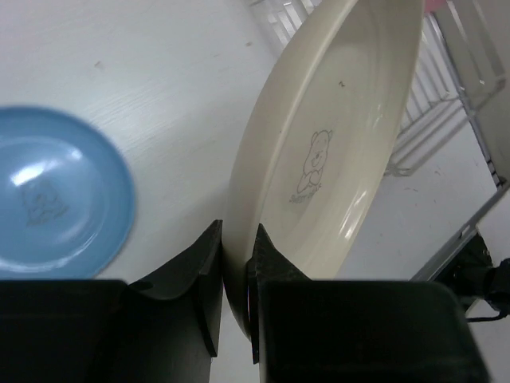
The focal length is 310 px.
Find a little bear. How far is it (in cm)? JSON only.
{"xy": [317, 155], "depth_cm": 19.5}
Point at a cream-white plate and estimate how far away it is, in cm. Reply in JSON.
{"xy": [321, 132], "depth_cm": 18.7}
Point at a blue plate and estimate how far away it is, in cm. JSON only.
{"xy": [68, 191], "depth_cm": 35.5}
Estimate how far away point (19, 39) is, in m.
0.347
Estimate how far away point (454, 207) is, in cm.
61.8
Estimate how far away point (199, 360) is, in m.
0.077
